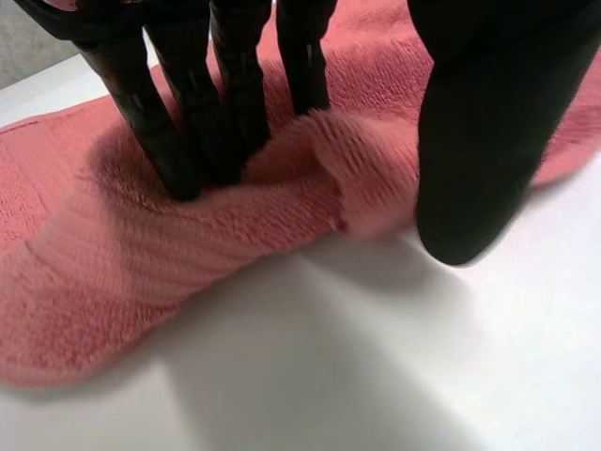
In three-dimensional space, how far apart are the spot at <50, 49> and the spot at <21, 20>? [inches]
1.8 in.
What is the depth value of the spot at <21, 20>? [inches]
20.6 in.
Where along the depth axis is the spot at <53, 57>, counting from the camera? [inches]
22.1 in.
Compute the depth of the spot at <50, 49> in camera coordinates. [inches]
21.9 in.
